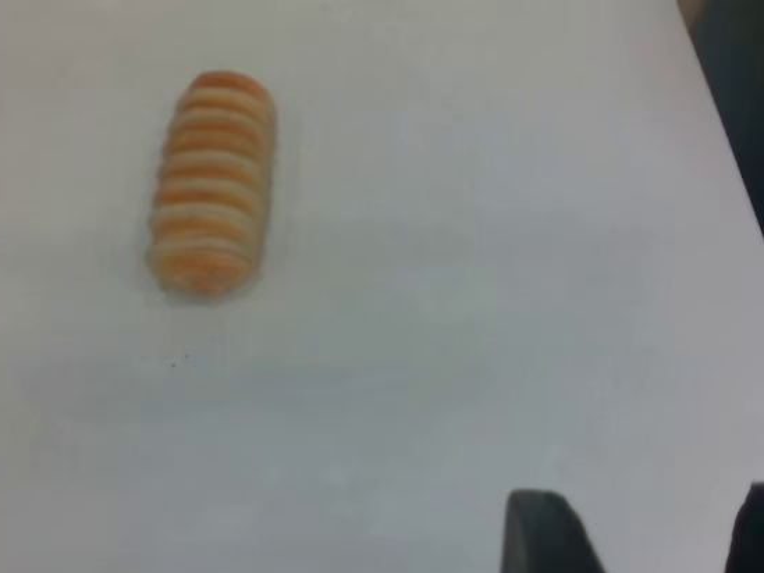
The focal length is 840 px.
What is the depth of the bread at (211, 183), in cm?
46.8
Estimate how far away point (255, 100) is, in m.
0.500
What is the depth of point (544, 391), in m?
0.456
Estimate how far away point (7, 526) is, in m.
0.421
